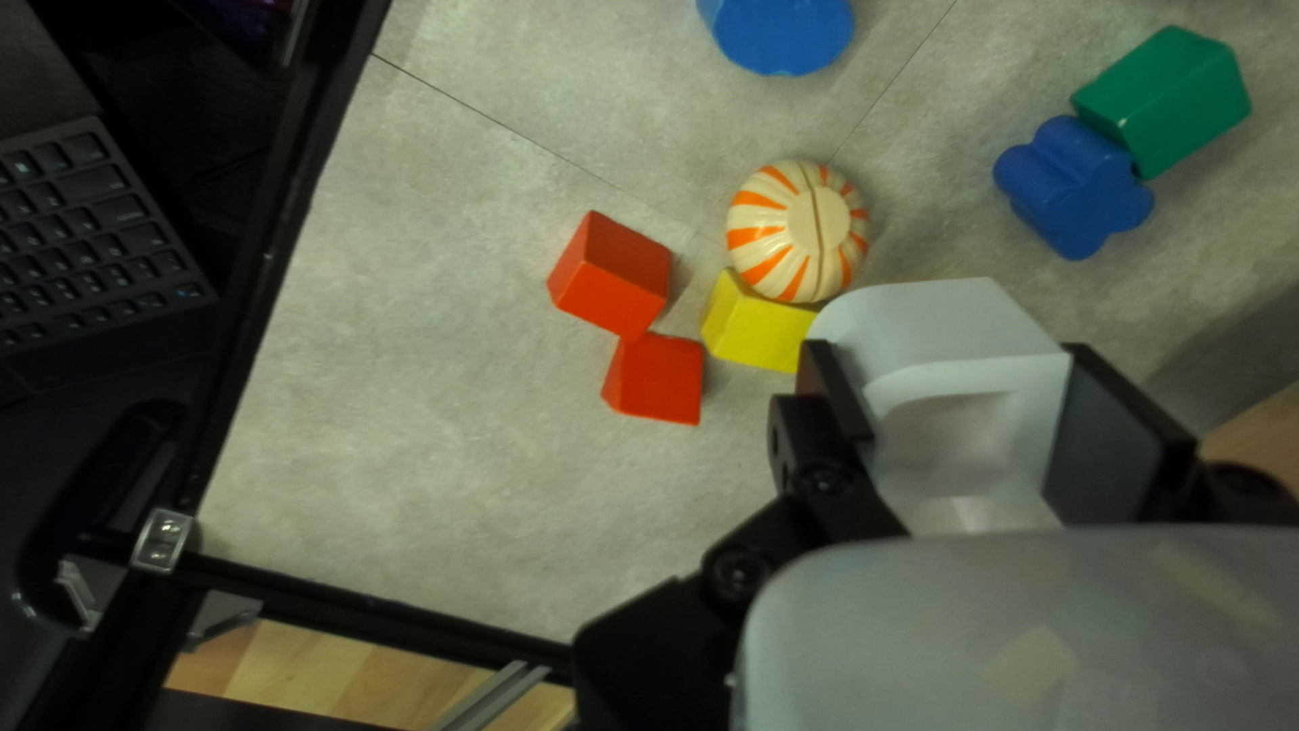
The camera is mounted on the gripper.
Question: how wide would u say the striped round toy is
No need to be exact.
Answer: 52 mm

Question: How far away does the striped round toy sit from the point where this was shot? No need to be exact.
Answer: 263 mm

